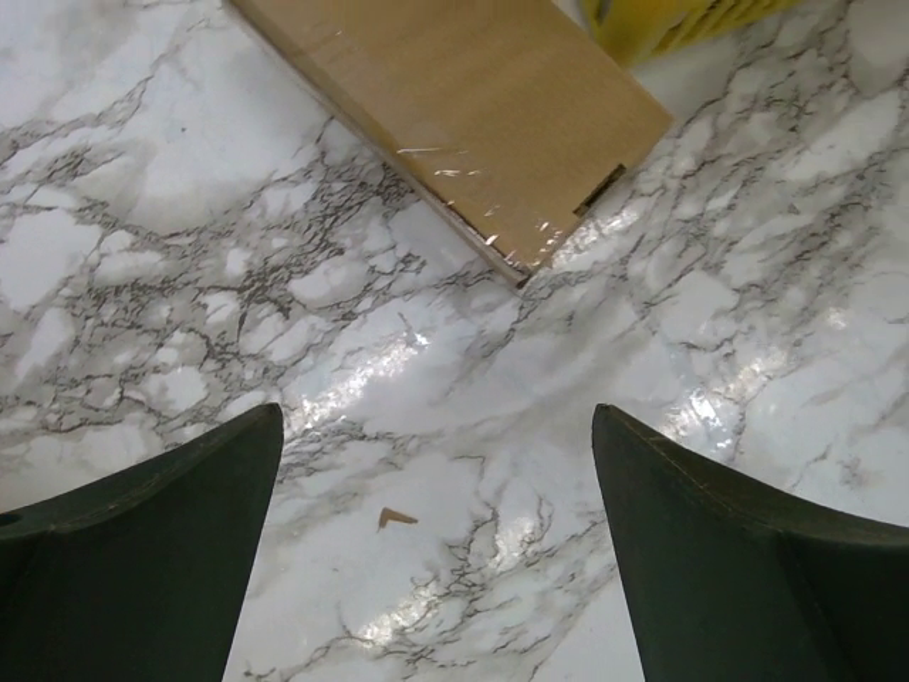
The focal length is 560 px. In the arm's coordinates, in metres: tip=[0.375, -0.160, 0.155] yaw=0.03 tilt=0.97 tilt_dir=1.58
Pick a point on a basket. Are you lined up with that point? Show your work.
Basket: at (635, 29)
Spot straight below the gripper: (439, 410)
Offset right in the image ~ 0.087 m
Offset up in the image ~ 0.167 m
Image right, in the arm's axes = (cos(yaw), sin(yaw)) = (cos(0.03), sin(0.03)) = (1.000, 0.030)
Image up, in the arm's axes = (-sin(yaw), cos(yaw)) = (-0.030, 1.000)
Move = offset right * image right + offset up * image up = 0.087 * (1.000, 0.030) + 0.167 * (-0.030, 1.000) = (0.082, 0.170) m
New position = tip + move = (0.375, -0.160) + (0.082, 0.170) = (0.457, 0.010) m
Distance to move = sqrt(0.082**2 + 0.170**2) = 0.189 m
Lined up (within 0.02 m)? 0.189 >= 0.02, so no
